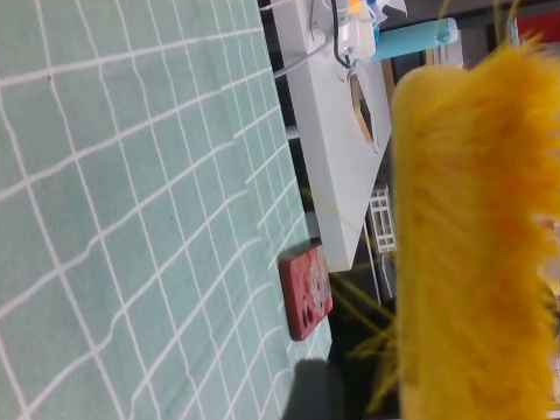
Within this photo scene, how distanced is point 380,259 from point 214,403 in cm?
216.0

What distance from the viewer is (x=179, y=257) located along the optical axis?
1.383ft

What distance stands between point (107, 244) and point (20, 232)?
0.067m

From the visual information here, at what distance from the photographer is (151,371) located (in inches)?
14.30

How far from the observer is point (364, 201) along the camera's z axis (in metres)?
1.231

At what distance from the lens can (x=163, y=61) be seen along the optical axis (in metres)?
0.447

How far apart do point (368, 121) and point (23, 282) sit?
1208 millimetres

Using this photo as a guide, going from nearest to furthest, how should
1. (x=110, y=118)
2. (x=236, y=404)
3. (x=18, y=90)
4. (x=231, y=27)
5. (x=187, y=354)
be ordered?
(x=18, y=90)
(x=110, y=118)
(x=187, y=354)
(x=236, y=404)
(x=231, y=27)

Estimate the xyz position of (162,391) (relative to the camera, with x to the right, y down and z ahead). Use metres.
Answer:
(-0.062, 0.097, 0.372)

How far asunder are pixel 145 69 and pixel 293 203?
327 millimetres

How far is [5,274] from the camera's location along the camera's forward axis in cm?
26.6

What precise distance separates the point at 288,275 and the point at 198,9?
0.787 ft

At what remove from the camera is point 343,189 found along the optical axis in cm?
104.9

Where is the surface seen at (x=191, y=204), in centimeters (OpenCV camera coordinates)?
(-5.7, -0.3, 45.5)

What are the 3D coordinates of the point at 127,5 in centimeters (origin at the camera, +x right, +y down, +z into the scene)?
(-8.6, -11.5, 40.9)

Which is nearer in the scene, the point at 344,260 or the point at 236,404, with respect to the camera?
the point at 236,404

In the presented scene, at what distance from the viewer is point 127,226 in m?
0.366

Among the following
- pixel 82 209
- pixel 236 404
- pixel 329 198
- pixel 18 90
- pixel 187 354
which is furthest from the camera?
pixel 329 198

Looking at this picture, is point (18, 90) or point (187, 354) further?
point (187, 354)

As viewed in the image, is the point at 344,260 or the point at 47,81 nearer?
the point at 47,81

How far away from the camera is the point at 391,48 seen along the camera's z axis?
1.693m

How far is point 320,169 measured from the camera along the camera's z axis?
3.181 feet

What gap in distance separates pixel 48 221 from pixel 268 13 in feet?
2.222
